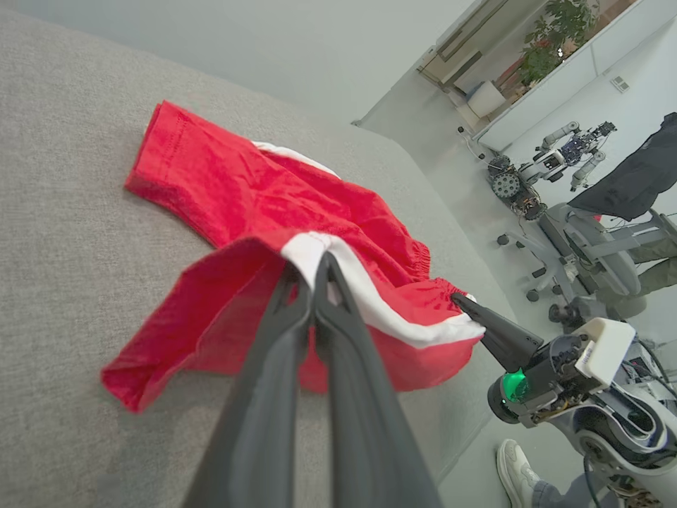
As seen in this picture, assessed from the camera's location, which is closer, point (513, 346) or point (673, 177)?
point (513, 346)

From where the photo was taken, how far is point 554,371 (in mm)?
275

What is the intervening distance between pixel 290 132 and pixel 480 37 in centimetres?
384.9

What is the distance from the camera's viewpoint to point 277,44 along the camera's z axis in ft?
2.155

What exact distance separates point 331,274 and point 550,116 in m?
3.673

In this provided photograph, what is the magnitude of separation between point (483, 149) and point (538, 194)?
611 millimetres

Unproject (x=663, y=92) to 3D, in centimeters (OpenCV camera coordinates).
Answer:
(240.3, -119.1, 264.4)

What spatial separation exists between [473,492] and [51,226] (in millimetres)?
1012

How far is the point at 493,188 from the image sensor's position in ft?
8.597

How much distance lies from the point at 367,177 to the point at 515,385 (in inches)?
11.73

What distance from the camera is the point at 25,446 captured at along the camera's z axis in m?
0.119

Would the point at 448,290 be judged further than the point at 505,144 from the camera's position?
No

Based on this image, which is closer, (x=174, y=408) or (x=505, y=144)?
(x=174, y=408)

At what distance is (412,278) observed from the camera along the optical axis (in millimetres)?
335

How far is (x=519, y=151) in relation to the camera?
321.4cm

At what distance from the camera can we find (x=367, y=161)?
52.0cm

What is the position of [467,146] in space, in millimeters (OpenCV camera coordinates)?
(1082, -910, 3009)

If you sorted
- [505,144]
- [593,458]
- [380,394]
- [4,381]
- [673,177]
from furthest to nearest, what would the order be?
[505,144]
[673,177]
[593,458]
[4,381]
[380,394]

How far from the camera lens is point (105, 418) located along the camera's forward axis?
14.2 centimetres

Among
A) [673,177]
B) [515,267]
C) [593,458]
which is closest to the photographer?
[593,458]

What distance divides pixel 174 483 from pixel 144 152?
0.588 feet

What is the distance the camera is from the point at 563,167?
8.532ft

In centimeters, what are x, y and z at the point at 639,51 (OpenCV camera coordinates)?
(230.4, -155.0, 270.8)
